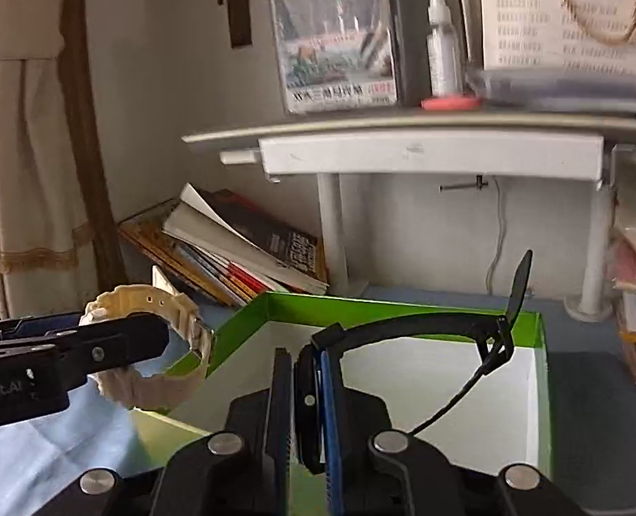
Q1. The spot at x=423, y=293 — depth? Tell me briefly.
A1. It's about 598 millimeters away.

Q2. If you stretched a string from the spot at x=384, y=308 straight to the spot at x=78, y=217, how long would it be? Tell me briefly.
A2. Roughly 408 millimeters in a straight line.

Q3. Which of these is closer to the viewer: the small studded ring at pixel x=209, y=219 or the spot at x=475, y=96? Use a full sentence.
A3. I can't answer that: there isn't a small studded ring in the photo.

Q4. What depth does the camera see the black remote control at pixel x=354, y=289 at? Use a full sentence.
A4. I can't tell, because I don't see any black remote control.

Q5. Say the depth of the cream watch. Tell me briefly.
A5. I'd estimate 162 millimeters.

Q6. Find the real distance, not the image one, between the spot at x=232, y=76 and the small white desk shelf at pixel x=453, y=143. Tell me briefly.
A6. It's about 475 millimeters.

